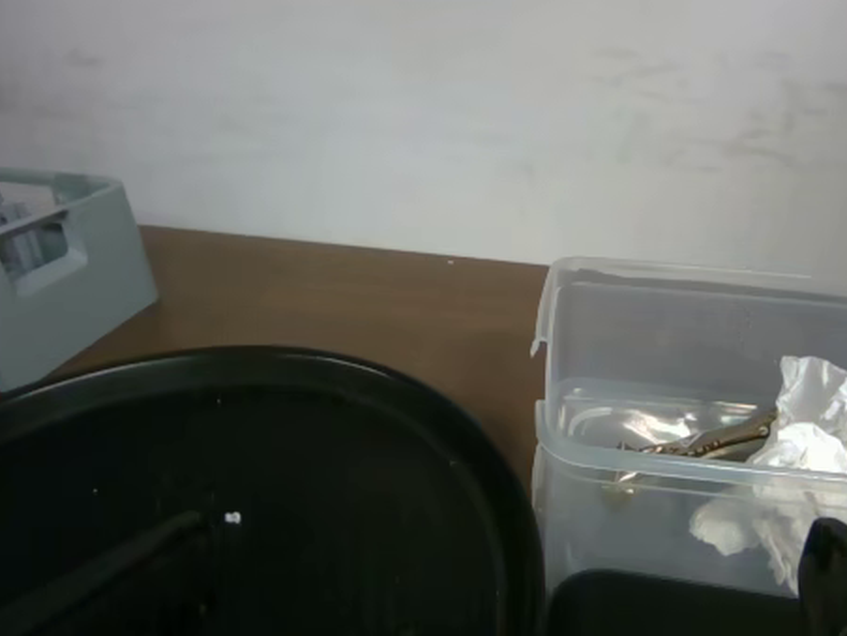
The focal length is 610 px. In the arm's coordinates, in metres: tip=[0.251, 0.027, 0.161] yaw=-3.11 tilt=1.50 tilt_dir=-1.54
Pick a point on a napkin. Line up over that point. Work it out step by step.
Napkin: pixel (812, 428)
Where the gripper would land: below the image
Error right in the image ≈ 0.149 m
Error up in the image ≈ 0.164 m
Image right, in the arm's axes = (cos(yaw), sin(yaw)) = (cos(-3.11), sin(-3.11)) = (-1.000, -0.032)
Image up, in the arm's axes = (-sin(yaw), cos(yaw)) = (0.032, -1.000)
Move = error right · image right + error up · image up = 0.149 · (-1.000, -0.032) + 0.164 · (0.032, -1.000) = (-0.144, -0.169) m
Target = tip + move = (0.251, 0.027) + (-0.144, -0.169) = (0.107, -0.142) m
Distance to move = √((-0.144)² + (-0.169)²) = 0.222 m
Lined up before the move (within 0.02 m)? 0.222 ≥ 0.02, so no
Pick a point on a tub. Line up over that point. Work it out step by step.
Tub: pixel (793, 477)
Where the gripper would land: below the image
Error right in the image ≈ 0.109 m
Error up in the image ≈ 0.105 m
Image right, in the arm's axes = (cos(yaw), sin(yaw)) = (cos(-3.11), sin(-3.11)) = (-1.000, -0.032)
Image up, in the arm's axes = (-sin(yaw), cos(yaw)) = (0.032, -1.000)
Move = error right · image right + error up · image up = 0.109 · (-1.000, -0.032) + 0.105 · (0.032, -1.000) = (-0.106, -0.108) m
Target = tip + move = (0.251, 0.027) + (-0.106, -0.108) = (0.145, -0.081) m
Distance to move = √((-0.106)² + (-0.108)²) = 0.151 m
Lined up before the move (within 0.02 m)? 0.151 ≥ 0.02, so no
